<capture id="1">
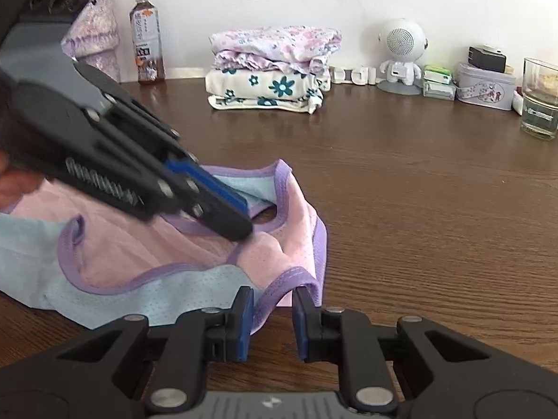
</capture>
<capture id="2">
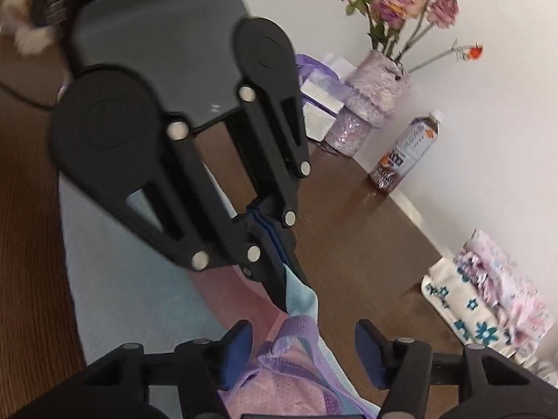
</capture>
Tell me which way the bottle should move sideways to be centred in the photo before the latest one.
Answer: Right
